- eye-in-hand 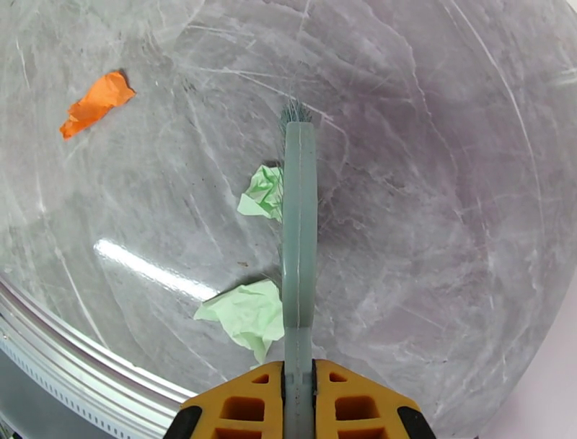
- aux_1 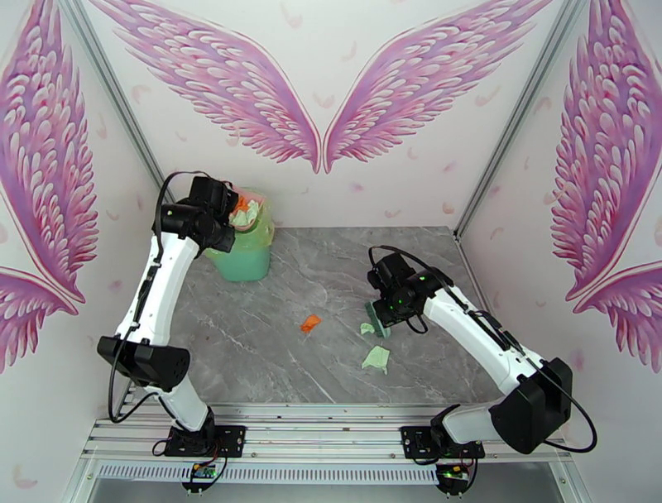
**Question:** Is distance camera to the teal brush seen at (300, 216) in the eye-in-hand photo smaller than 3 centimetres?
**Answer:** No.

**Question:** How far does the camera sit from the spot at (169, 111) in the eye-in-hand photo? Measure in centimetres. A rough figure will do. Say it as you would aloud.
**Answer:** Twenty-two centimetres.

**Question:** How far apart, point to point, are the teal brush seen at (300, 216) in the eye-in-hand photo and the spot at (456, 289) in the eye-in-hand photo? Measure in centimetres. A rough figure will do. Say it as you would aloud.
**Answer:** Twenty-four centimetres.

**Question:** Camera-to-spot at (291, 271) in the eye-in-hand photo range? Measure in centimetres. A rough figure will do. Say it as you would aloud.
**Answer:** Eight centimetres.

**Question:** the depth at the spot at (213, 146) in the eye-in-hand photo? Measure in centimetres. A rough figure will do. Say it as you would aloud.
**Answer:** Twenty-three centimetres.

